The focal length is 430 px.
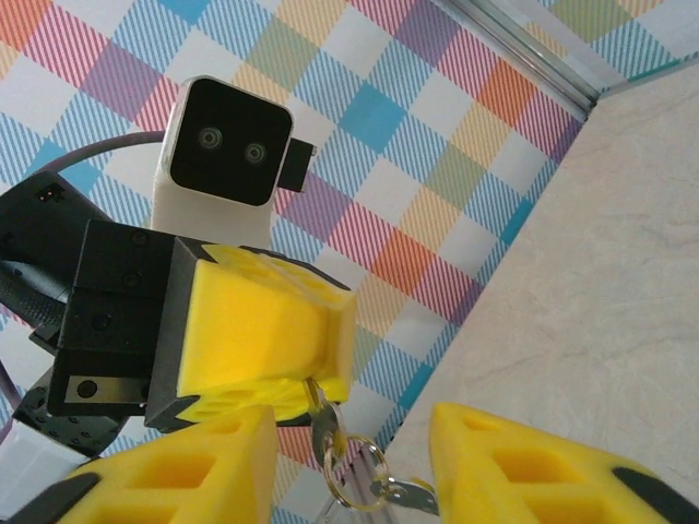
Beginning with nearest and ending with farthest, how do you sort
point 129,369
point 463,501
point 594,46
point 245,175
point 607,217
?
1. point 463,501
2. point 129,369
3. point 245,175
4. point 607,217
5. point 594,46

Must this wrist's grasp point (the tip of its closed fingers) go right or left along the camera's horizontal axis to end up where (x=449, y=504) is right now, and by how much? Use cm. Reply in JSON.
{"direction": "right", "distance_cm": 1.8}

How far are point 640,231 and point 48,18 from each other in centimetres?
83.6

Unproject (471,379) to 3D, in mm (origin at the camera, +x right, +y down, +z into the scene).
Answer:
(176, 161, 594)

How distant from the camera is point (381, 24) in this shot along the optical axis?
701 mm

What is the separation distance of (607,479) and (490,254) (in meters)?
0.750

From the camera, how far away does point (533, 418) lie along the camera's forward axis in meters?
0.459

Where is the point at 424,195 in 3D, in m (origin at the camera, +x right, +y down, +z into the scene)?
(0.138, -0.117, 0.741)

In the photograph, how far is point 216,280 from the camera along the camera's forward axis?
0.341 feet

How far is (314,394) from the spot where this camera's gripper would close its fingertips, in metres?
0.015

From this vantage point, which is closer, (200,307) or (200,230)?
(200,307)

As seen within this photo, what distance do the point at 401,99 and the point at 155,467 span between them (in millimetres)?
729

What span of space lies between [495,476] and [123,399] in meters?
0.133

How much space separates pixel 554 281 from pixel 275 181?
48.4cm

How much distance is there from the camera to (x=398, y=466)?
24.91 inches

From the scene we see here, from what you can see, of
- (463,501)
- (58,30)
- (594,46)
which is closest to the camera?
(463,501)

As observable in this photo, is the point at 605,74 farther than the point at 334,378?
Yes

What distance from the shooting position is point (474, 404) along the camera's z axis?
1.832 ft

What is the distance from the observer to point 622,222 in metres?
0.503

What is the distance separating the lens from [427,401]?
2.163 feet

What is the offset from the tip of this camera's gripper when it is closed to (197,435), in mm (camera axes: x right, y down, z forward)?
(-28, -4, -17)

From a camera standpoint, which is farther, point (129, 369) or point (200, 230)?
point (200, 230)

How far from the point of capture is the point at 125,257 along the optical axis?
0.480 ft

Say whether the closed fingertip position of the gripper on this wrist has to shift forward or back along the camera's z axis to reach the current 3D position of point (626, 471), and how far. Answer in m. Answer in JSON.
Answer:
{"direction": "back", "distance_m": 0.030}

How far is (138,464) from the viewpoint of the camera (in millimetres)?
67

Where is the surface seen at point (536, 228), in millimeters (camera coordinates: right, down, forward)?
(295, -53, 656)

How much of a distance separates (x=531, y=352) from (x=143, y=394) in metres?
0.476
